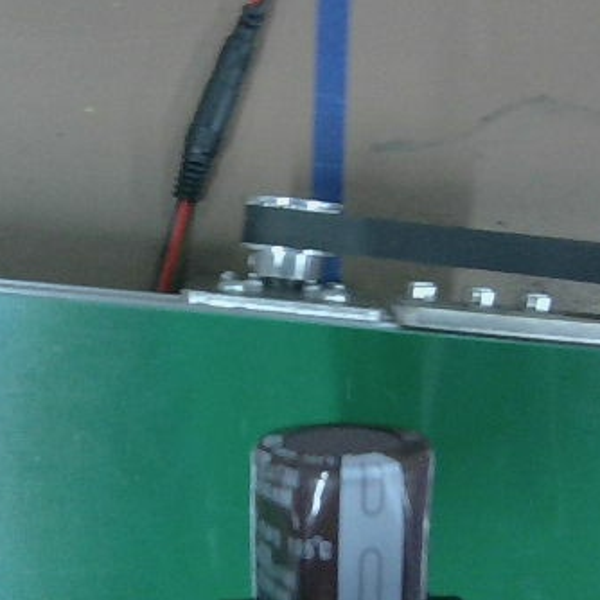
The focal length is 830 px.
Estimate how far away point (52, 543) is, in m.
0.20
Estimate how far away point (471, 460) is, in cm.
20.1
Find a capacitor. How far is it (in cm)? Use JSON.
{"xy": [340, 493], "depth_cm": 13.4}
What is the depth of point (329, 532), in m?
0.13
